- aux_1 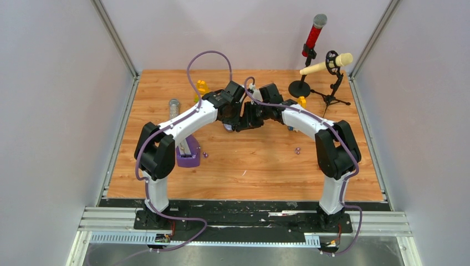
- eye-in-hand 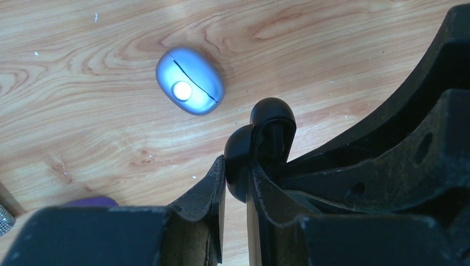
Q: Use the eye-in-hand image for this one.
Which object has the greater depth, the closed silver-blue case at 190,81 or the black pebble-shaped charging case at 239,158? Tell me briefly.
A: The closed silver-blue case, by depth.
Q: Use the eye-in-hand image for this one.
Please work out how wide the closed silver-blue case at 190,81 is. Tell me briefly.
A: I'd say 6.1 cm.
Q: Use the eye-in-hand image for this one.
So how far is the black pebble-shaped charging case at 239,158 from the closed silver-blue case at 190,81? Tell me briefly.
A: They're about 10.8 cm apart.
